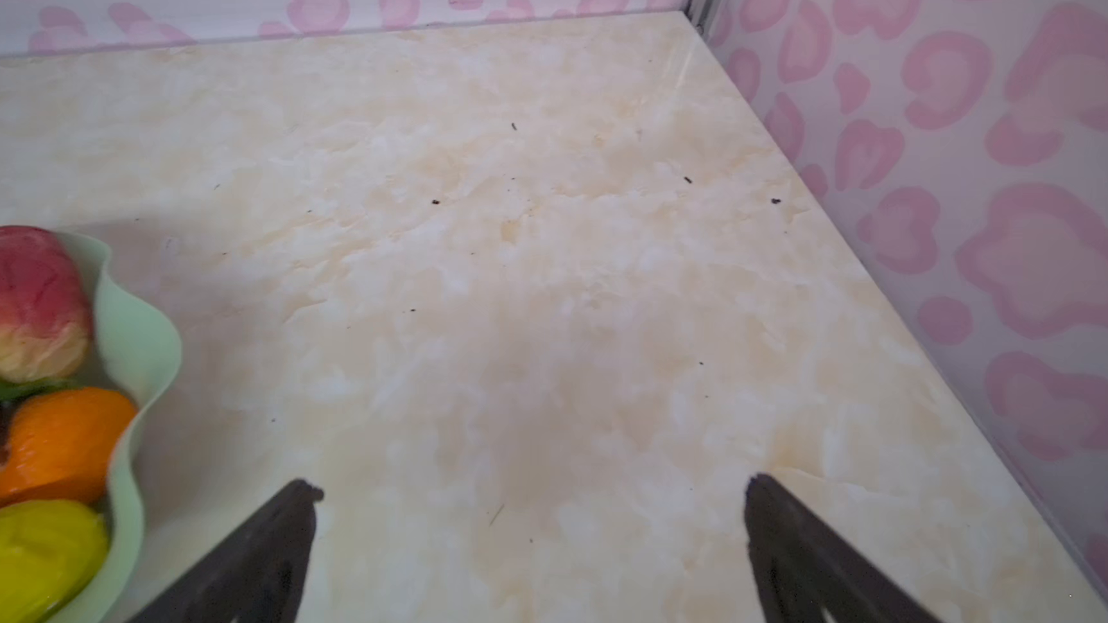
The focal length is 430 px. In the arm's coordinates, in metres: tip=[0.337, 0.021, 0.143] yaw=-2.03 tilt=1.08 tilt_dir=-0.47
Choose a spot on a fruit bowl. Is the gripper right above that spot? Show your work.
Fruit bowl: pixel (133, 360)
Spot straight below the gripper: (513, 544)
Error right in the image ≈ -0.175 m
Error up in the image ≈ 0.064 m
Image right, in the arm's axes = (cos(yaw), sin(yaw)) = (cos(-2.03), sin(-2.03)) = (-0.443, -0.896)
Image up, in the arm's axes = (-sin(yaw), cos(yaw)) = (0.896, -0.443)
Move = error right × image right + error up × image up = -0.175 × (-0.443, -0.896) + 0.064 × (0.896, -0.443) = (0.135, 0.128) m
New position = tip + move = (0.337, 0.021) + (0.135, 0.128) = (0.472, 0.149) m
Length of the move = √(0.135² + 0.128²) = 0.186 m
Lined up (within 0.02 m)? 0.186 ≥ 0.02, so no
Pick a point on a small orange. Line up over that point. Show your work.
Small orange: pixel (65, 429)
Spot straight below the gripper: (513, 544)
Error right in the image ≈ -0.190 m
Error up in the image ≈ 0.037 m
Image right, in the arm's axes = (cos(yaw), sin(yaw)) = (cos(-2.03), sin(-2.03)) = (-0.443, -0.896)
Image up, in the arm's axes = (-sin(yaw), cos(yaw)) = (0.896, -0.443)
Move = error right × image right + error up × image up = -0.190 × (-0.443, -0.896) + 0.037 × (0.896, -0.443) = (0.117, 0.154) m
New position = tip + move = (0.337, 0.021) + (0.117, 0.154) = (0.454, 0.175) m
Length of the move = √(0.117² + 0.154²) = 0.193 m
Lined up already (within 0.02 m)? 0.193 ≥ 0.02, so no
